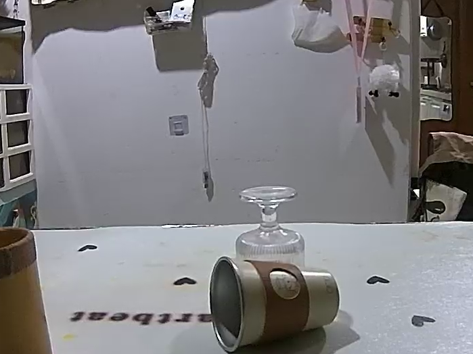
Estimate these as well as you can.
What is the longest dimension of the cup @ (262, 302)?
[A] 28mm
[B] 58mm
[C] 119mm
[C]
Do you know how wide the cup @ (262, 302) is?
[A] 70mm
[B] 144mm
[A]
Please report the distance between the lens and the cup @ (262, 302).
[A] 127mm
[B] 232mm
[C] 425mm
[C]
